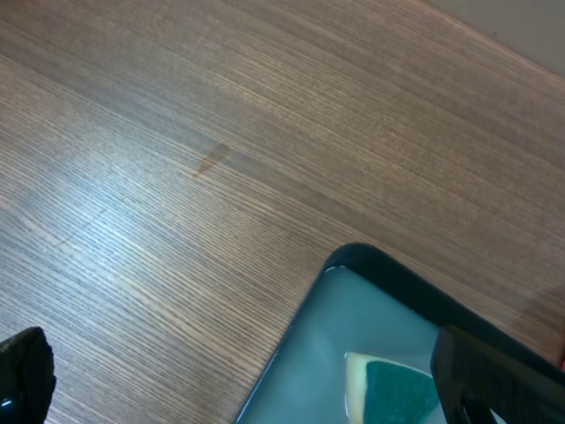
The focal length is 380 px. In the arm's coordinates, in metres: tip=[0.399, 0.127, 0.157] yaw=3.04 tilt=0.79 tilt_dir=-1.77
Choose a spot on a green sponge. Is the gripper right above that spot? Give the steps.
Green sponge: pixel (392, 398)
Spot straight below the gripper: (216, 345)
Offset right in the image ≈ 0.104 m
Offset up in the image ≈ -0.029 m
Image right, in the arm's axes = (cos(yaw), sin(yaw)) = (cos(3.04), sin(3.04)) = (-0.995, 0.101)
Image up, in the arm's axes = (-sin(yaw), cos(yaw)) = (-0.101, -0.995)
Move = offset right * image right + offset up * image up = 0.104 * (-0.995, 0.101) + (-0.029) * (-0.101, -0.995) = (-0.101, 0.039) m
Target = tip + move = (0.399, 0.127) + (-0.101, 0.039) = (0.298, 0.166) m
Distance to move = sqrt((-0.101)^2 + 0.039^2) = 0.108 m
Lined up (within 0.02 m)? 0.108 >= 0.02, so no
